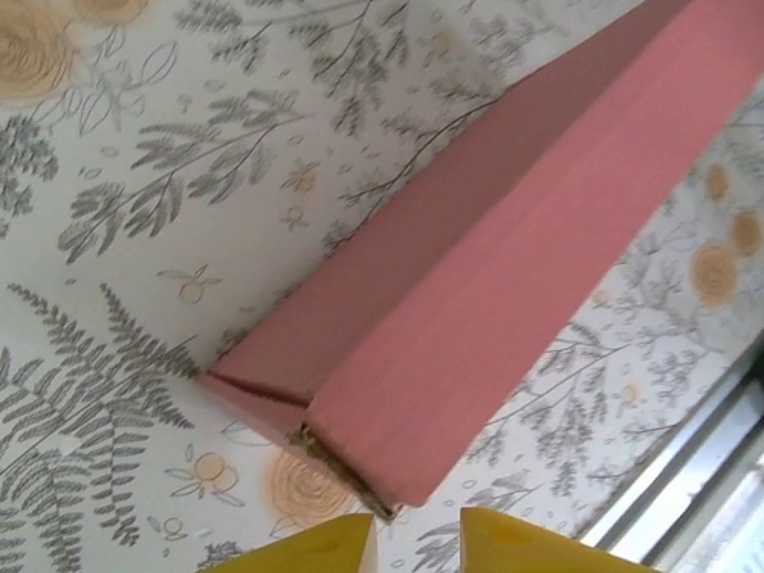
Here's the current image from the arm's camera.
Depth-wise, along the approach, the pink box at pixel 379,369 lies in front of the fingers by 3 cm.
